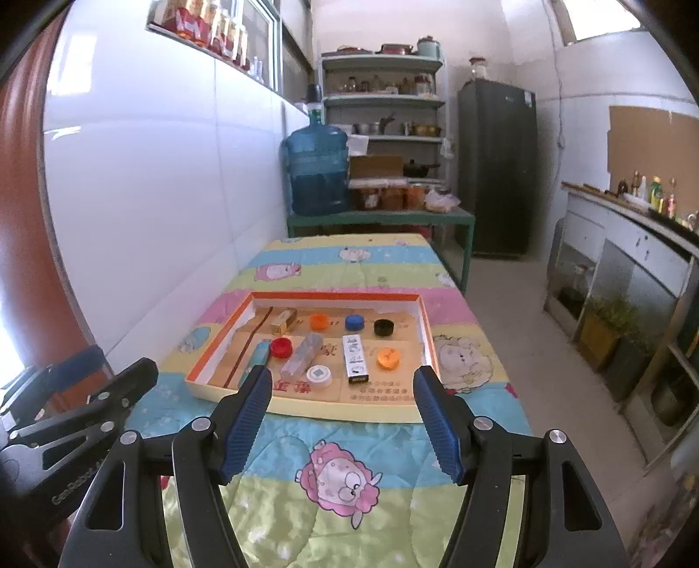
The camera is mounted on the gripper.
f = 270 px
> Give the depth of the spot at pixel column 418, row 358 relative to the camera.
34.5 cm
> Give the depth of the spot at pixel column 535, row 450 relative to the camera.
6.0 cm
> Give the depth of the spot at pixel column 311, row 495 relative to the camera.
19.6 cm
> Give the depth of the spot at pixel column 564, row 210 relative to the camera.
148.0 cm
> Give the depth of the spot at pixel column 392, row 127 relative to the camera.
195.9 cm
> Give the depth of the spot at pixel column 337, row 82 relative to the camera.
180.1 cm
